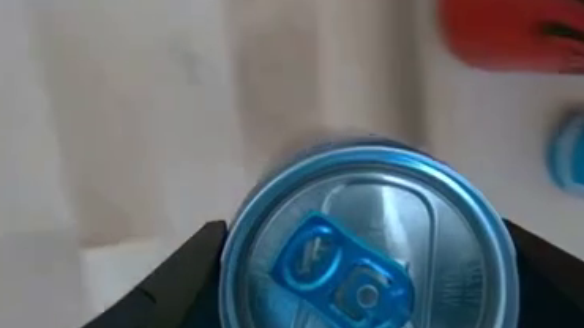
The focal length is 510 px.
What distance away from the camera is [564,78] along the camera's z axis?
10.26 inches

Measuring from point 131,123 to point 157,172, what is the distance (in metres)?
0.028

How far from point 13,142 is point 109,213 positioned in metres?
0.057

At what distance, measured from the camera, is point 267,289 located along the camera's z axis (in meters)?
0.083

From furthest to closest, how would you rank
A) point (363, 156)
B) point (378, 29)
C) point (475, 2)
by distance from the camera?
point (378, 29) > point (475, 2) > point (363, 156)

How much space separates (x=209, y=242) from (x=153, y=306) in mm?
25

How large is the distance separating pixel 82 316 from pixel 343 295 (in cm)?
23.5

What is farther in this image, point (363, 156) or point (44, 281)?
point (44, 281)

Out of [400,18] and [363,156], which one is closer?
[363,156]

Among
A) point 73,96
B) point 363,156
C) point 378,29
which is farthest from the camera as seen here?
point 378,29

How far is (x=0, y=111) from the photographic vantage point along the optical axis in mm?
246

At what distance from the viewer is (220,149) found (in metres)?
0.273

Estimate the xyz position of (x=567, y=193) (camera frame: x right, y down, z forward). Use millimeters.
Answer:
(149, 16, 271)

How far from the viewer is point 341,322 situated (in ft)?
0.265

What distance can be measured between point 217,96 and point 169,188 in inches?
2.14

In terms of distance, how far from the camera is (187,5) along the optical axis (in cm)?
25.6

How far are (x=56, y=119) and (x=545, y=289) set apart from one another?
23.8cm

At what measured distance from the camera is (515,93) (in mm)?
256

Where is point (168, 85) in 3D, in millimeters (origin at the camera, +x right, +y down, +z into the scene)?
(-63, -40, 261)

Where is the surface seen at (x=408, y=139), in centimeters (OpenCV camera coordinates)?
(6.8, -1.4, 29.6)

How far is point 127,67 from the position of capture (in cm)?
25.5

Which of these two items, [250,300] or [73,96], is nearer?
[250,300]

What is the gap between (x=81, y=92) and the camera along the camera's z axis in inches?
9.95
